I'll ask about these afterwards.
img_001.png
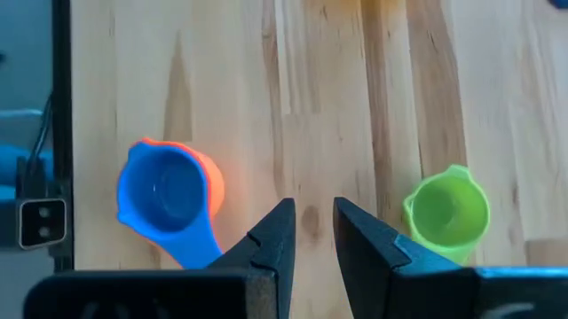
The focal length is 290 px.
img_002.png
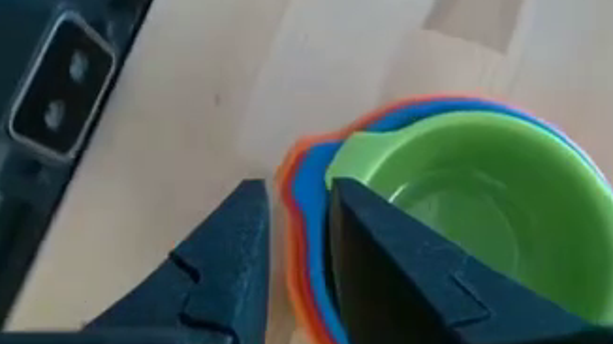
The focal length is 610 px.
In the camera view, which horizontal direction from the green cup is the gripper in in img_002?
Left
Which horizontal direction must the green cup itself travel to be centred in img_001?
Left
